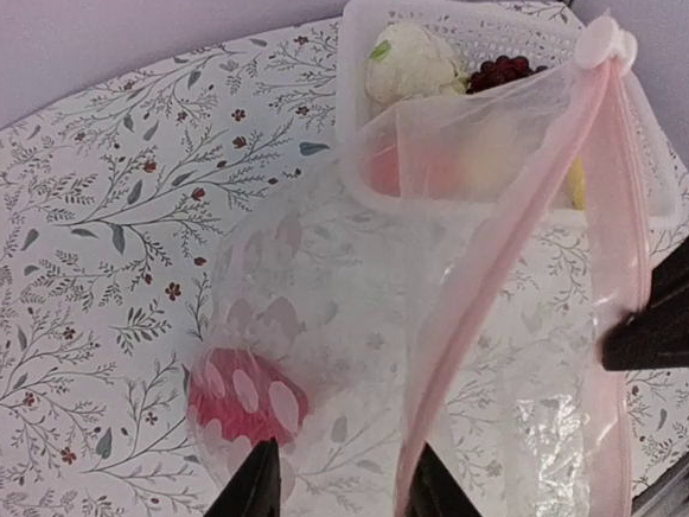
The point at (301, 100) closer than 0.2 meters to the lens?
no
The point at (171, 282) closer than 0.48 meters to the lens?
yes
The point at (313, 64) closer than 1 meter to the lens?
yes
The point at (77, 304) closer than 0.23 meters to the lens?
no
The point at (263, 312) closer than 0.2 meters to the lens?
no
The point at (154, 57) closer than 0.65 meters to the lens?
yes
